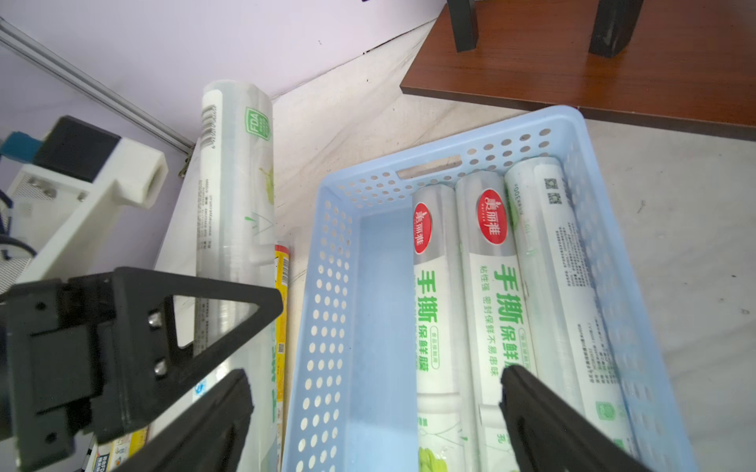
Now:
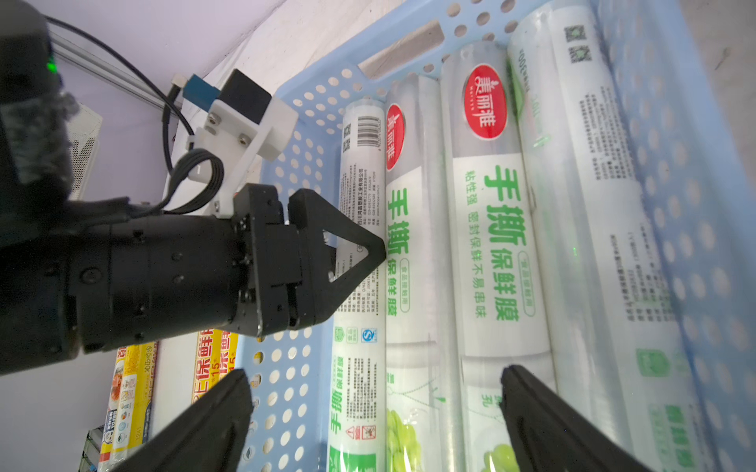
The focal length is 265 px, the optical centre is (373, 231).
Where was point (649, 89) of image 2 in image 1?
[596, 238]
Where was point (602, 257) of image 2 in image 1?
[573, 338]
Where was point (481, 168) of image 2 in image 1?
[491, 265]
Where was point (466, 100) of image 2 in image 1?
[478, 212]
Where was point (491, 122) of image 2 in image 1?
[497, 232]
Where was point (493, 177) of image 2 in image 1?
[500, 272]
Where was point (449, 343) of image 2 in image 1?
[469, 394]
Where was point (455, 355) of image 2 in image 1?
[473, 404]
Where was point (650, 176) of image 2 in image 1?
[599, 285]
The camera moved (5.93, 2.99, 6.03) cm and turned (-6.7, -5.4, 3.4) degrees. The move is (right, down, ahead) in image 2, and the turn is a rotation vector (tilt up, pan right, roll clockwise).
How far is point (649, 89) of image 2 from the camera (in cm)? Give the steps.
In image 1: (596, 238)
Lens distortion: small, but non-square pixels can throw off triangulation
Depth by eye: about 11.3 cm
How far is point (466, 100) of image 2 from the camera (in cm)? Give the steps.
In image 1: (478, 212)
Lens distortion: small, but non-square pixels can throw off triangulation
Depth by eye: about 17.6 cm
